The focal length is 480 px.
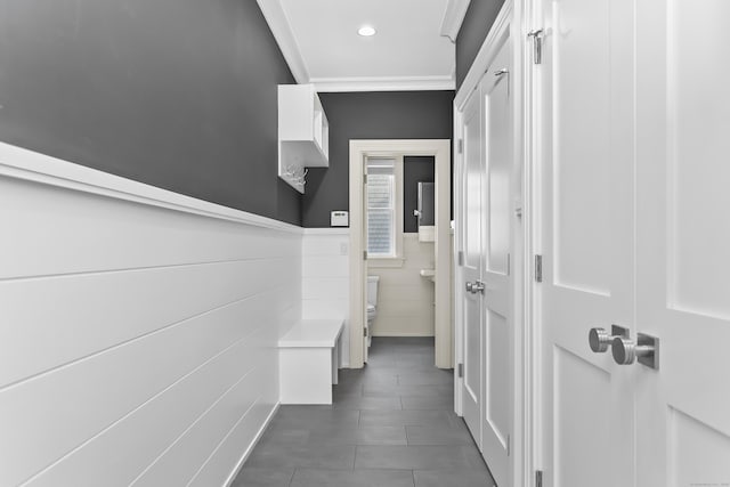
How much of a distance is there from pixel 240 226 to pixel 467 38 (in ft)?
5.90

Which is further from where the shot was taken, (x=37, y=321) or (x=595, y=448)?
(x=595, y=448)

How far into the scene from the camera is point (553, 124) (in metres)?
1.52

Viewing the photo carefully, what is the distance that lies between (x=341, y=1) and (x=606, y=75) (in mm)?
2228

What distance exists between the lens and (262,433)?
2.81 metres

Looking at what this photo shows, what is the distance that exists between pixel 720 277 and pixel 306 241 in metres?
3.73

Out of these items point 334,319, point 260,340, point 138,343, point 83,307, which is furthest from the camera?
point 334,319

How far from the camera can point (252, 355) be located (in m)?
2.61

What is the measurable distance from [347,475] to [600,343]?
164cm

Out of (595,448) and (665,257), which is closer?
(665,257)

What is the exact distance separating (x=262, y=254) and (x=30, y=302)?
1.94 metres

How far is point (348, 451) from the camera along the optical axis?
258 cm

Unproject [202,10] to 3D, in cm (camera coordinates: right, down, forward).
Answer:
(-66, -94, 195)

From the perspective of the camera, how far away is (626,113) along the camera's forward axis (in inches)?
42.9

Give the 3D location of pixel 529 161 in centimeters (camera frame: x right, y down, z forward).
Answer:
(57, -28, 167)

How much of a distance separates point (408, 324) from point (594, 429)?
463 cm

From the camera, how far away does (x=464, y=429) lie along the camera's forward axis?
2877 mm

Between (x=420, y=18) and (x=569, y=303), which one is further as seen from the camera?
(x=420, y=18)

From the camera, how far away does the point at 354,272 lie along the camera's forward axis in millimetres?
4363

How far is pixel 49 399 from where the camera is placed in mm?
970

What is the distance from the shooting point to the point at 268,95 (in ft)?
10.5

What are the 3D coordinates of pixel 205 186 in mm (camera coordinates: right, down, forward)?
(-664, -238, 2012)

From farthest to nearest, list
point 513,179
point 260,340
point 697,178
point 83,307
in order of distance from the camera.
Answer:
point 260,340 → point 513,179 → point 83,307 → point 697,178
